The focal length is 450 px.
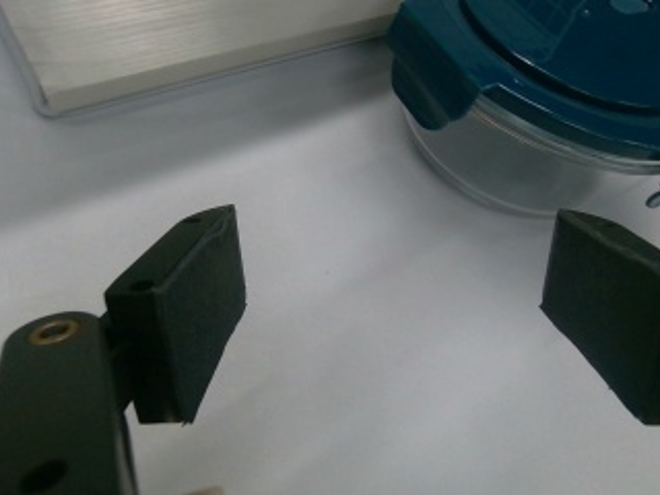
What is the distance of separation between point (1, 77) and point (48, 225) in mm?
82

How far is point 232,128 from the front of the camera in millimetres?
205

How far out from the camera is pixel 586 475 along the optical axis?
148 millimetres

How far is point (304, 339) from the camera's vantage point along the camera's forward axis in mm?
159

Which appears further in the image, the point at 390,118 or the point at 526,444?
the point at 390,118

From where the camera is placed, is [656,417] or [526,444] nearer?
[656,417]

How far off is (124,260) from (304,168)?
8.1 centimetres

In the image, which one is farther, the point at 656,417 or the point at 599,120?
the point at 599,120

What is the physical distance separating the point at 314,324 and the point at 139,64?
5.33 inches

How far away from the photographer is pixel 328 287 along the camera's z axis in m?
0.17

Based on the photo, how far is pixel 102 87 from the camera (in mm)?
192

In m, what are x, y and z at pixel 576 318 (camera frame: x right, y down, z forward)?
(0.054, 0.016, 0.093)

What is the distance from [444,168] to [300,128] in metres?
0.07

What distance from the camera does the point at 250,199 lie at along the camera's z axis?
0.613 feet

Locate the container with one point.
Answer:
(549, 155)

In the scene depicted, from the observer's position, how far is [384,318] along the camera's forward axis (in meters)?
0.17

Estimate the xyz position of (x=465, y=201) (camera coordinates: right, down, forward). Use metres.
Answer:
(0.063, -0.022, 0.205)

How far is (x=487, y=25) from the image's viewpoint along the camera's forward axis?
6.19 inches
